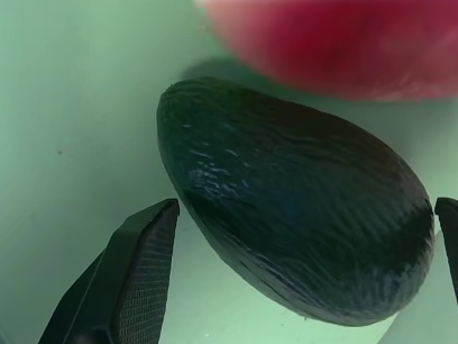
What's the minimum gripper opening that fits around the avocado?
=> About 52 mm.
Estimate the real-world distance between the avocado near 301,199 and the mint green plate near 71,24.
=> About 98 mm.
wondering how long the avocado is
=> About 80 mm.
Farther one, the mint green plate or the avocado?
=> The mint green plate.
